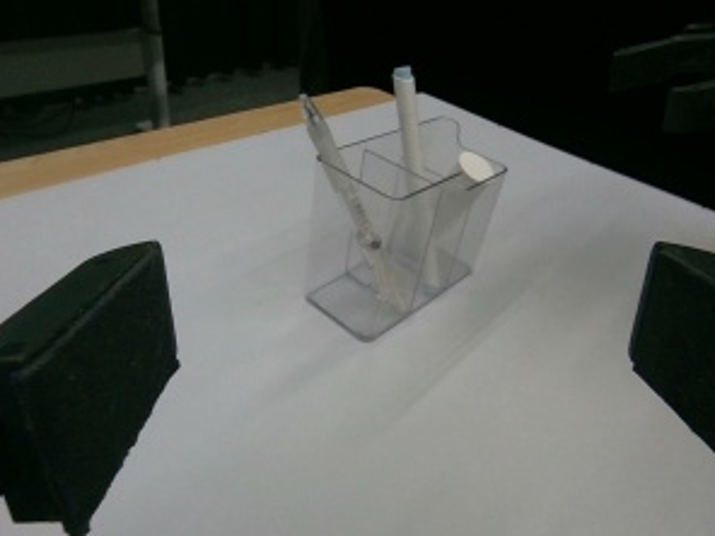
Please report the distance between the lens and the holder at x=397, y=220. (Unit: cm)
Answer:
27.6cm.
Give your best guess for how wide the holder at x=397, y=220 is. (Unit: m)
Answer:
0.147m.
